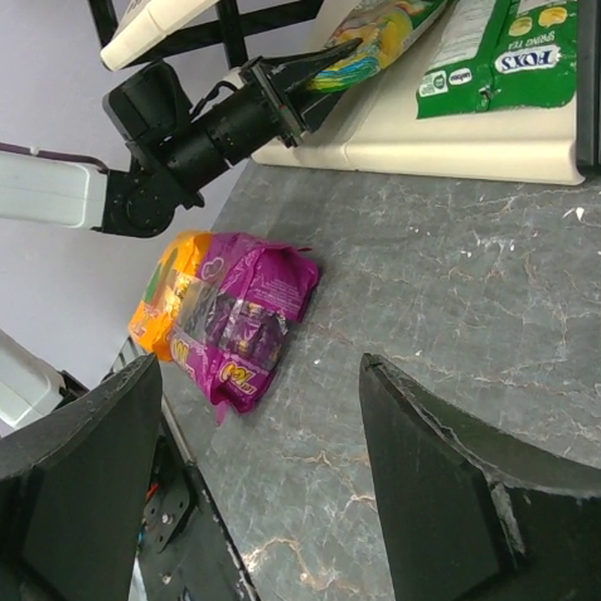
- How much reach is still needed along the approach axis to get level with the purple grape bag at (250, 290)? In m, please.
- Approx. 0.226 m.
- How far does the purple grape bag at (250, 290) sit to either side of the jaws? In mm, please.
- 11 mm left.
